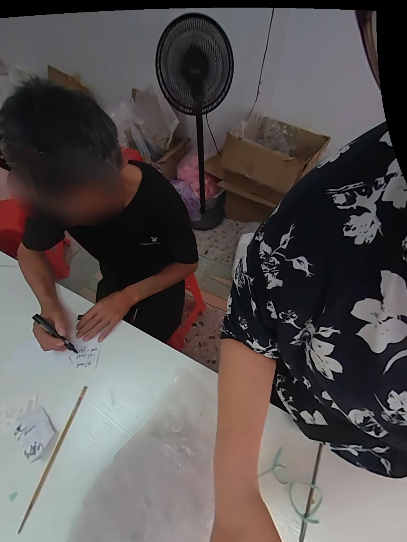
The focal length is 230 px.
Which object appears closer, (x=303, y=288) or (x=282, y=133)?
(x=303, y=288)

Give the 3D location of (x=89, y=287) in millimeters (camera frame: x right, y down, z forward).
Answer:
(-755, 111, 1533)

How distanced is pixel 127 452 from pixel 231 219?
1649 mm

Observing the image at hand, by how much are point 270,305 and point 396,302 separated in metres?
0.12

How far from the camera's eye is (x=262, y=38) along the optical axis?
4.169 ft

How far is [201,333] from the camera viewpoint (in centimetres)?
135.7

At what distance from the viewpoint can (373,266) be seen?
18.5 centimetres

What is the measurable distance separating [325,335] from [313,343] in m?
0.03

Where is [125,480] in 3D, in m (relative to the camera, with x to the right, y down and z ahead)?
(-0.129, 0.346, 0.381)

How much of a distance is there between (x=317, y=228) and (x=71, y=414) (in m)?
0.58

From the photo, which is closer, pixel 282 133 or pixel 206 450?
pixel 206 450

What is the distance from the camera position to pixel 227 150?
1.44m

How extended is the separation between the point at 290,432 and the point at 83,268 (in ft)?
5.09

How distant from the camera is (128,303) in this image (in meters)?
0.62

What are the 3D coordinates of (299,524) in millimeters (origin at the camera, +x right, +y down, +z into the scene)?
(163, 432, 392)

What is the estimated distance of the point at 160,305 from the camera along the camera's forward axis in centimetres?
82.2

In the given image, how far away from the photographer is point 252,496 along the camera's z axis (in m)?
0.24

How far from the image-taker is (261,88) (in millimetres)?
1469

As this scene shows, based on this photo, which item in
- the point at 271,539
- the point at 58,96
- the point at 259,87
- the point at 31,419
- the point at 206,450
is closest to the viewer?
the point at 271,539

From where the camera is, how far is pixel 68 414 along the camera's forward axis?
48.6cm

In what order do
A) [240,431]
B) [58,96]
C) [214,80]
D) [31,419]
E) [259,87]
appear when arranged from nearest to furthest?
1. [240,431]
2. [58,96]
3. [31,419]
4. [214,80]
5. [259,87]

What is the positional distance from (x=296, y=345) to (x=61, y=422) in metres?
0.50

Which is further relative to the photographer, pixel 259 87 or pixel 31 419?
pixel 259 87
